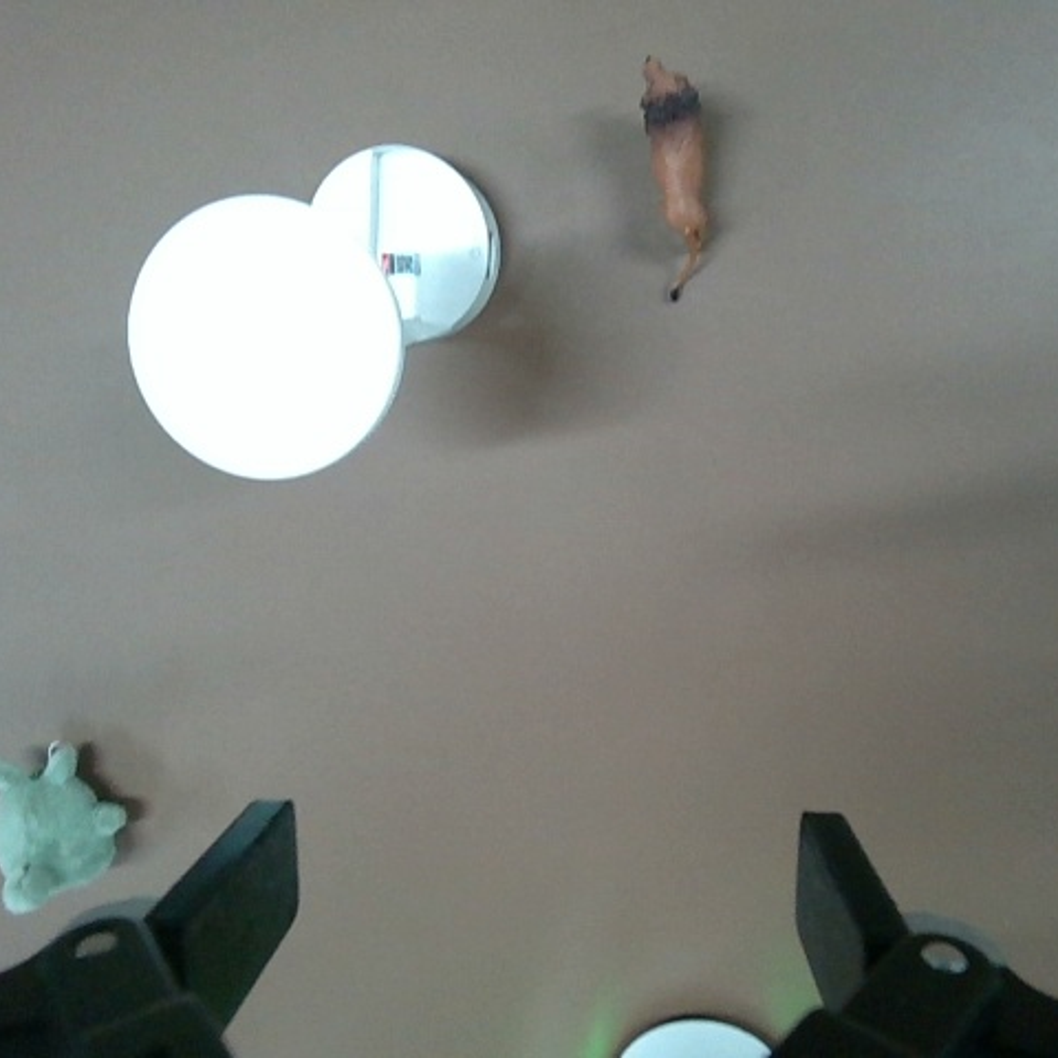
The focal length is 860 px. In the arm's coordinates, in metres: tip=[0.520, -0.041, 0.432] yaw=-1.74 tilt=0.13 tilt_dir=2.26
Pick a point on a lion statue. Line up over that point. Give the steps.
Lion statue: at (677, 179)
Where the gripper would land: (639, 512)
Error right in the picture ~ 0.027 m
Error up in the picture ~ 0.202 m
Picture right, in the arm's axes = (cos(yaw), sin(yaw)) = (cos(-1.74), sin(-1.74)) = (-0.168, -0.986)
Picture up, in the arm's axes = (-sin(yaw), cos(yaw)) = (0.986, -0.168)
Move = error right * picture right + error up * picture up = 0.027 * (-0.168, -0.986) + 0.202 * (0.986, -0.168) = (0.195, -0.061) m
Target = tip + move = (0.520, -0.041) + (0.195, -0.061) = (0.715, -0.102) m
Distance to move = sqrt(0.195**2 + (-0.061)**2) = 0.204 m
Lined up before moving (within 0.02 m)? 0.204 >= 0.02, so no
